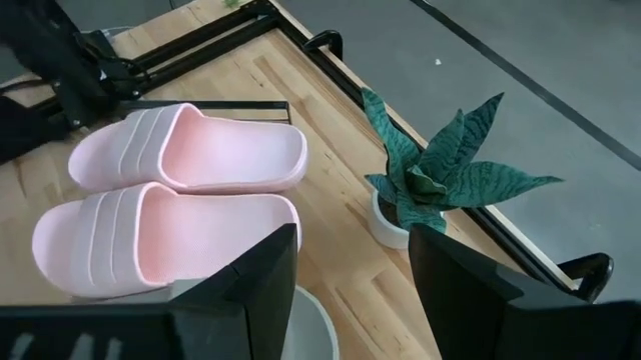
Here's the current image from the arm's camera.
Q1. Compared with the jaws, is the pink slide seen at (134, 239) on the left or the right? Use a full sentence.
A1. To center on the pink slide seen at (134, 239), the arm must translate left.

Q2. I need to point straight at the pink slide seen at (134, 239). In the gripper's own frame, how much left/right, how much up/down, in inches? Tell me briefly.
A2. You'd move 6.9 in to the left and 3.4 in down.

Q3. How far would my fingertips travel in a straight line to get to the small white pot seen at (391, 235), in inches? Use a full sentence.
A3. The gap between the jaw tips and the small white pot seen at (391, 235) is about 13.5 in.

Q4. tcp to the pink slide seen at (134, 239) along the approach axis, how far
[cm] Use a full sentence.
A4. Along where the gripper points, the separation between its tips and the pink slide seen at (134, 239) is 14.3 cm.

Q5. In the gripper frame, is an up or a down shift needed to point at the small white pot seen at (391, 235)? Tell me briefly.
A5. The gripper should go down.

